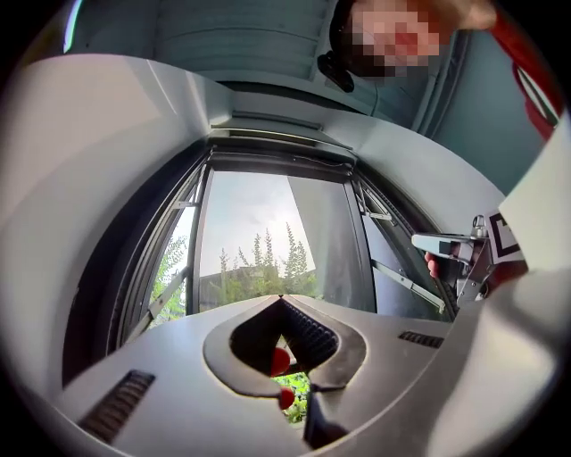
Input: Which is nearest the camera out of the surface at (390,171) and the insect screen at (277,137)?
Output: the surface at (390,171)
